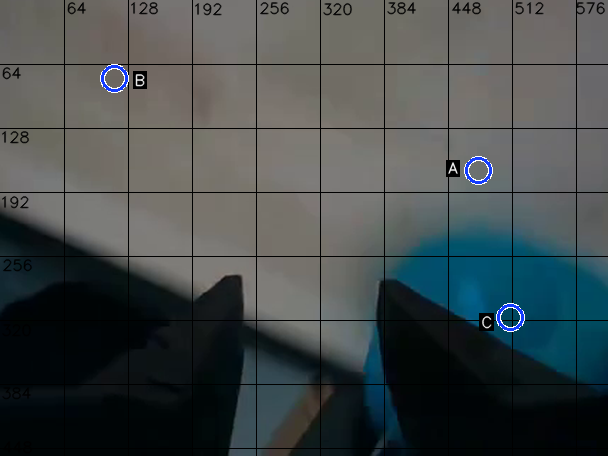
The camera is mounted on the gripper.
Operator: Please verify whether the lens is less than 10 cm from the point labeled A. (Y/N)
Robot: N.
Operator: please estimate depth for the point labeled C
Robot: 23.4 cm.
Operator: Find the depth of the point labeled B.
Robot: 19.9 cm.
